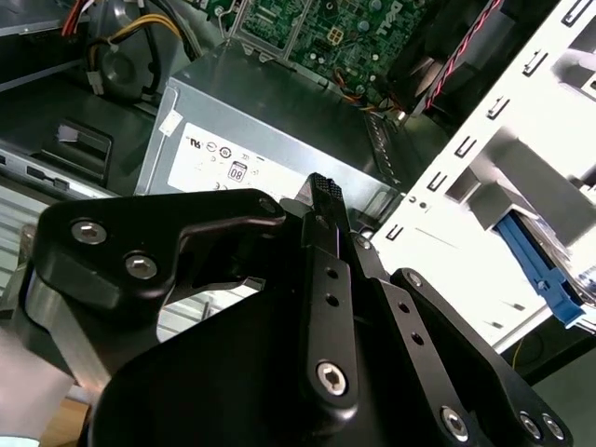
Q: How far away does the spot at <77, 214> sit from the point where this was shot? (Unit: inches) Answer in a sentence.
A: Seen from the camera, the spot at <77, 214> lies at a depth of 3.0 in.
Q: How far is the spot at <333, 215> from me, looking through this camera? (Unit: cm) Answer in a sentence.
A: The spot at <333, 215> appears at a camera distance of 13.7 cm.
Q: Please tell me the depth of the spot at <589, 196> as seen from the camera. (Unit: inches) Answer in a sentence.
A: The z-distance from the camera to the spot at <589, 196> is 14.1 in.
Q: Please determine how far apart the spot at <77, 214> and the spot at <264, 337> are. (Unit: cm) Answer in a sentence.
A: The spot at <77, 214> and the spot at <264, 337> sit about 4.6 cm from each other.
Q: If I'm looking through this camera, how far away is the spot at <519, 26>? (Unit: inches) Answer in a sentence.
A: In this image, the depth of the spot at <519, 26> is roughly 6.3 in.
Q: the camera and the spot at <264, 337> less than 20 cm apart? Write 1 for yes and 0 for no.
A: 1
